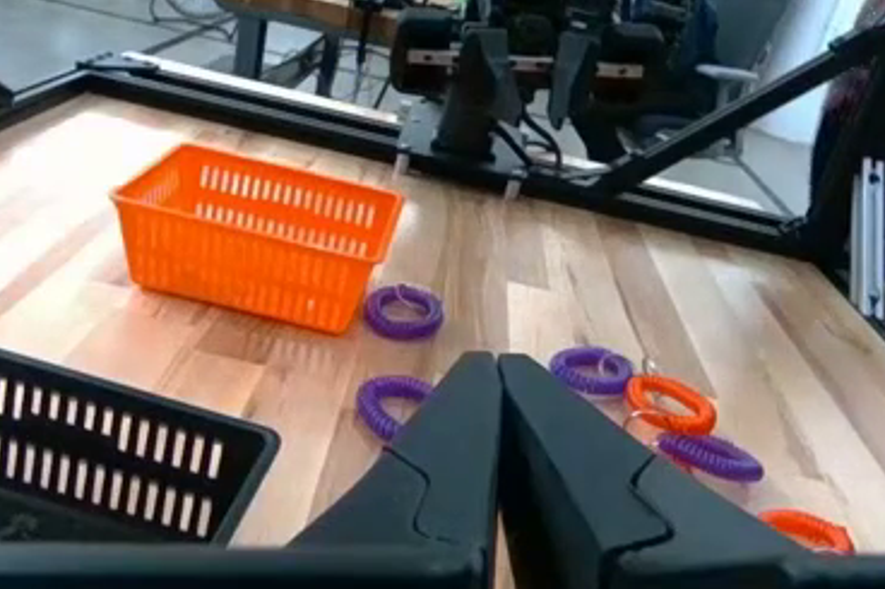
To put the orange basket at (x=256, y=236) where the purple spring keychain at (x=400, y=328) is, should it go right or left in the photo?
right
Taking the orange basket at (x=256, y=236) as the starting point, is the purple spring keychain at (x=400, y=328) up or down in the frame?
down
Considering the gripper fingers open to 10 cm, is the orange basket at (x=256, y=236) too wide to fit between them?
yep
